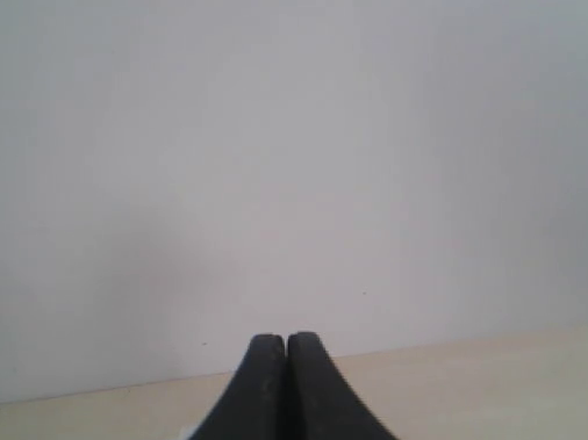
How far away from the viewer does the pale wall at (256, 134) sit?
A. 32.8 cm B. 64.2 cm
B.
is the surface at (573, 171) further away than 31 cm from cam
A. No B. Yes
B.
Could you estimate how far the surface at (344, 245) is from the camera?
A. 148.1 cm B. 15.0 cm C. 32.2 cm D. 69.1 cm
D.
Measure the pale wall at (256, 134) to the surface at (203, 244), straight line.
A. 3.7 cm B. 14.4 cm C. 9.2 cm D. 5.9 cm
B.
